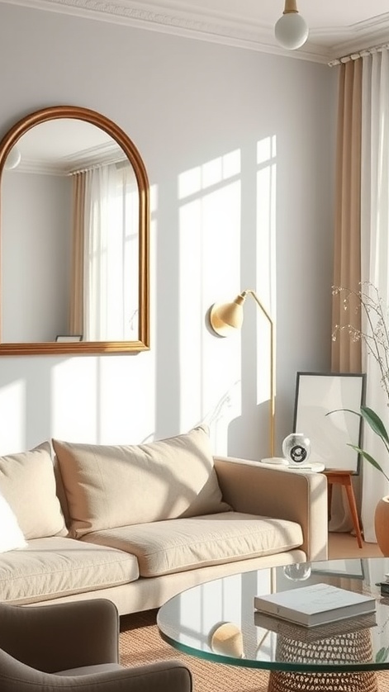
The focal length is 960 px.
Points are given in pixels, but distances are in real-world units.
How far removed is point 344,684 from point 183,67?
11.0 feet

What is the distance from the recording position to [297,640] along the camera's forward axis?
2.60 meters

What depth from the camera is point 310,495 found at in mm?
4284

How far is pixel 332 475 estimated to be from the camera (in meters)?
5.19

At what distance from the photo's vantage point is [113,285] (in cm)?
479

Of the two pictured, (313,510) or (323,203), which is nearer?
(313,510)

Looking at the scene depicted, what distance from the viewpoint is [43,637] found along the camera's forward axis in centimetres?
260

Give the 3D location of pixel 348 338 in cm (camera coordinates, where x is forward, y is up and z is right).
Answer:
(557, 4, 90)

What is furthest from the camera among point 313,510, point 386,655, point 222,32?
point 222,32

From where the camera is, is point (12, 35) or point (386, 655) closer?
point (386, 655)

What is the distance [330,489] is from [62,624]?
10.1 ft

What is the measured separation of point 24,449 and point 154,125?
178cm

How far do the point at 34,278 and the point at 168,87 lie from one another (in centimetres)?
129

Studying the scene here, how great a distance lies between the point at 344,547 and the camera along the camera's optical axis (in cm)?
521

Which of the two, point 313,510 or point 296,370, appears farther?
point 296,370

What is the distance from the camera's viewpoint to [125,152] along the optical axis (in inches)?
190

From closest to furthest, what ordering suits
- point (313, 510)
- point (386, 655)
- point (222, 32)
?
point (386, 655), point (313, 510), point (222, 32)

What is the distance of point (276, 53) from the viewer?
5424 mm

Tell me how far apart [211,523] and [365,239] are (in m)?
2.04

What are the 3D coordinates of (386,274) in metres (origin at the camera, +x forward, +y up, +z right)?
(5.31, 0.40, 1.07)

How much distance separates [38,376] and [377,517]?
180 cm

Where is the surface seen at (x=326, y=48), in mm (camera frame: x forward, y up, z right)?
(5568, 1747, 775)

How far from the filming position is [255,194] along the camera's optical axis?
538cm
